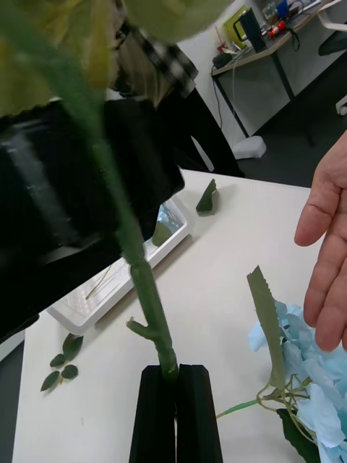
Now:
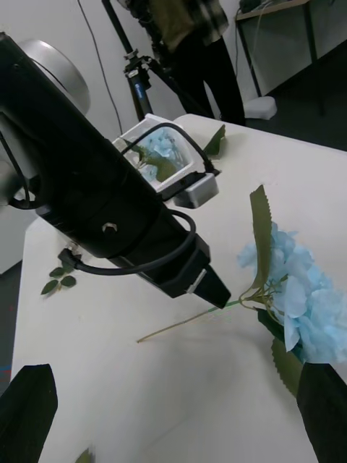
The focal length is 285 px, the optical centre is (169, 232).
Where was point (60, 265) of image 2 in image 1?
[61, 351]
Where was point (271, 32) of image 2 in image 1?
[246, 80]
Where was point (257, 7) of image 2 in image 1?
[230, 62]
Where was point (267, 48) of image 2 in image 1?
[245, 94]
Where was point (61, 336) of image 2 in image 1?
[62, 448]
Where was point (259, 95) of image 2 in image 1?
[247, 136]
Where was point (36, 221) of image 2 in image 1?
hidden
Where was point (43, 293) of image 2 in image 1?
[43, 389]
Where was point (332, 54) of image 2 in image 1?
[308, 90]
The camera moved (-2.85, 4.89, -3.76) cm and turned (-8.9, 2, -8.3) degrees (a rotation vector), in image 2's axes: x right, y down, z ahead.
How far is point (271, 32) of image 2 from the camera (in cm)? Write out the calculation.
Match in image 1: (246, 80)
Lens distortion: too large to triangulate
Depth ≈ 224.8 cm
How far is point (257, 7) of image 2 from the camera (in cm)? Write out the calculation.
Match in image 1: (230, 62)
Lens distortion: too large to triangulate
Depth ≈ 193.3 cm
